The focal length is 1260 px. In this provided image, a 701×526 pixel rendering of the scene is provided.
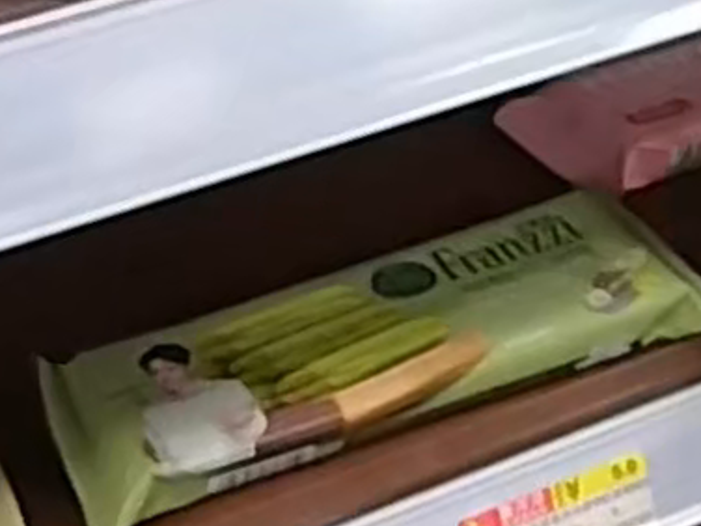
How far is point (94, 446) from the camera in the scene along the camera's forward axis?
1.214ft

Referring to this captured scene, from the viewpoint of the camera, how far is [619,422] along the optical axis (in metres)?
0.391

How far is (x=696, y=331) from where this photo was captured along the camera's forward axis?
40.4cm

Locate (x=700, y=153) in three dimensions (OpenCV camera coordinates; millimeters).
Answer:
(127, -40, 476)

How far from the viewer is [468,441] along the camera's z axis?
14.99 inches

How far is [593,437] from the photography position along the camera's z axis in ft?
1.277

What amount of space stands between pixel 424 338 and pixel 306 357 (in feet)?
0.116

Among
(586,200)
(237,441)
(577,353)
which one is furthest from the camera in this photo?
(586,200)

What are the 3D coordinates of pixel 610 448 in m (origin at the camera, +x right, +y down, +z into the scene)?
(0.077, 0.056, 0.390)

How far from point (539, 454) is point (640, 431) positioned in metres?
0.033

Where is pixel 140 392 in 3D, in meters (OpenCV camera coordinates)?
(-0.063, 0.039, 0.373)

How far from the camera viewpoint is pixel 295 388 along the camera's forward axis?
369 millimetres

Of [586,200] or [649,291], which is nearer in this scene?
[649,291]

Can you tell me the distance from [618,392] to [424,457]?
6.5 centimetres

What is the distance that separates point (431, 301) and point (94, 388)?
0.109 m

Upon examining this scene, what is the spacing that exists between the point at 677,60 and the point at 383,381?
0.688ft

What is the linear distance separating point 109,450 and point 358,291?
0.095 metres

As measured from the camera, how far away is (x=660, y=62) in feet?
1.644

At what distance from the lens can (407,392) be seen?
369mm

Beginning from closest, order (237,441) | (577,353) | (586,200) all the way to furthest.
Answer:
(237,441) < (577,353) < (586,200)

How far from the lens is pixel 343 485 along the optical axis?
371 mm

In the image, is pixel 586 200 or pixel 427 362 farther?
pixel 586 200
